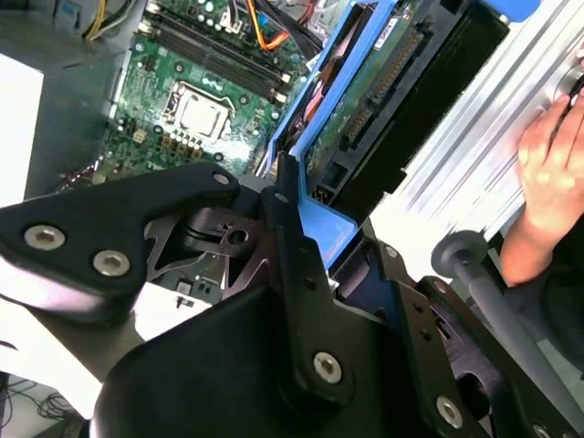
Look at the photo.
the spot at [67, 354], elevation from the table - 38 centimeters
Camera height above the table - 43 centimeters
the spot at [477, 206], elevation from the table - 0 centimeters
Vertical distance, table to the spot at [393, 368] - 38 centimeters
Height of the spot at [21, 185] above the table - 15 centimeters
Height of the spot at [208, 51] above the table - 2 centimeters
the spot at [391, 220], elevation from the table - 0 centimeters
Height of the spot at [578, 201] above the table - 6 centimeters
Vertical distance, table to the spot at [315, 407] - 39 centimeters
